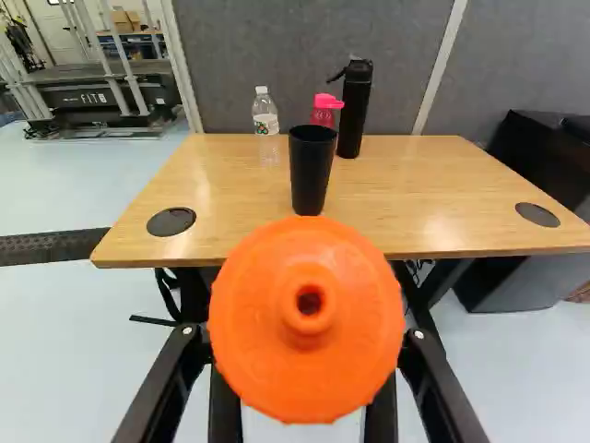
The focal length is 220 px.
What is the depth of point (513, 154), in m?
0.829
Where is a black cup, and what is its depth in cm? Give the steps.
Position in the image: (312, 172)
Opposite edges: (290, 169), (330, 169)
Span in pixels = 330 - 290 = 40 px
True span ~ 7.5 cm
Distance from the camera = focal length * true span / span in pixels = 220 * 7.5 / 40 = 41.2 cm
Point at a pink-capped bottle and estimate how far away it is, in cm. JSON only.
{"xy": [324, 113], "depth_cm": 60.1}
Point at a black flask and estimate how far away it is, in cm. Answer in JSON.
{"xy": [356, 106], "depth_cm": 60.2}
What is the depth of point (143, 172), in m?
2.038
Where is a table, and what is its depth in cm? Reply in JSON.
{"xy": [416, 197], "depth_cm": 55.0}
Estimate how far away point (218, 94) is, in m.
0.765
